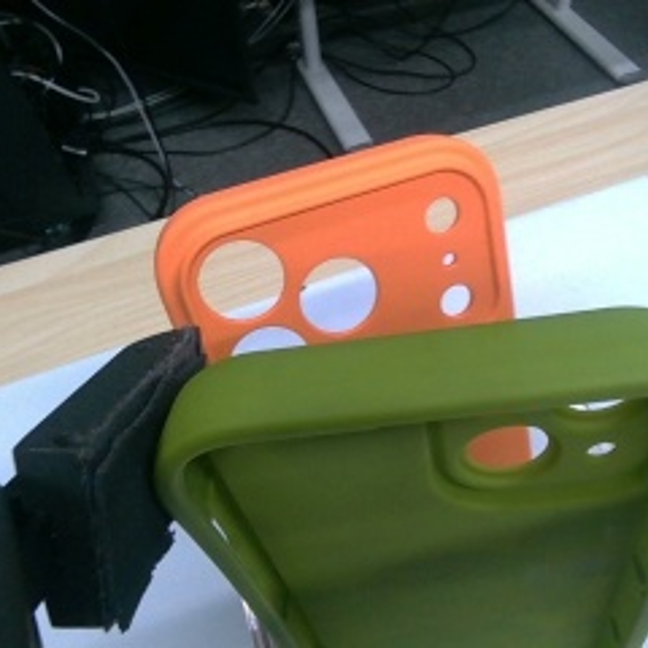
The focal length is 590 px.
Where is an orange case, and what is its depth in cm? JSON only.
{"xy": [352, 244], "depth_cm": 11.7}
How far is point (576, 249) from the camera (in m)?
0.29
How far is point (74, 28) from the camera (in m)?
1.26
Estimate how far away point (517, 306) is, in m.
0.27
